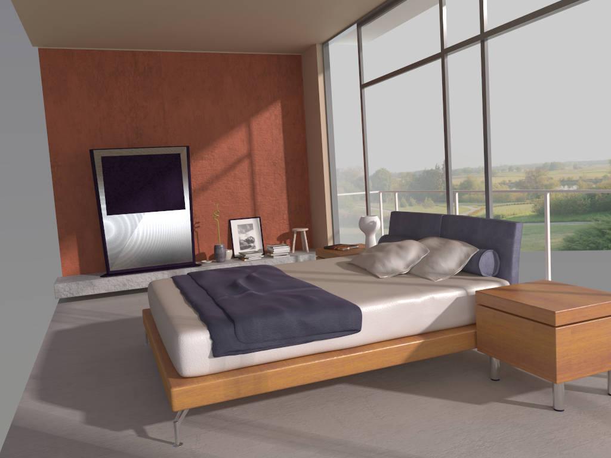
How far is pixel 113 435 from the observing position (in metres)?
2.88

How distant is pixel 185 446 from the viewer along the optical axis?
2704 millimetres

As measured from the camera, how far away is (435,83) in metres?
22.9

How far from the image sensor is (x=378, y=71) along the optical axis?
2364 cm

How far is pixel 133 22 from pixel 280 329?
4.45 m

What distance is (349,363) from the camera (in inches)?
120

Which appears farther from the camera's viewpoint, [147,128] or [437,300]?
[147,128]

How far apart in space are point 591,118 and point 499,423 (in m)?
21.9

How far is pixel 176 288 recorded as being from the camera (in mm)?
3957

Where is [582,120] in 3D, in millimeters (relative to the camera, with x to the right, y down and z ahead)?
(11162, -4386, 21310)

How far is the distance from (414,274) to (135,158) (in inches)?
166

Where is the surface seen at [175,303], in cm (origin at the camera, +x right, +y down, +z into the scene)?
(-85, 49, 345)

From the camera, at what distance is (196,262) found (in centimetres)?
736

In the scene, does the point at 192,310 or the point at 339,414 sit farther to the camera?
the point at 192,310

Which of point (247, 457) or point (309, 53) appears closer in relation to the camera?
point (247, 457)

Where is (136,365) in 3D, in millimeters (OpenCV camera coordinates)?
(-1278, 1034, 4012)

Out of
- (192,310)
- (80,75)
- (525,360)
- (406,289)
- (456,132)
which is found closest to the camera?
(525,360)

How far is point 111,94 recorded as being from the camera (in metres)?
6.89

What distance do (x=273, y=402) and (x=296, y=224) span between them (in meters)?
4.87

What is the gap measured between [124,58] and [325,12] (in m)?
2.78

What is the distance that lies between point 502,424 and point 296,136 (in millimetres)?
5751

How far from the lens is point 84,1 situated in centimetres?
510

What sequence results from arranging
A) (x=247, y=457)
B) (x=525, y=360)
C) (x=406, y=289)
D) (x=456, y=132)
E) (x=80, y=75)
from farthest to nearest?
(x=456, y=132) > (x=80, y=75) > (x=406, y=289) > (x=525, y=360) > (x=247, y=457)
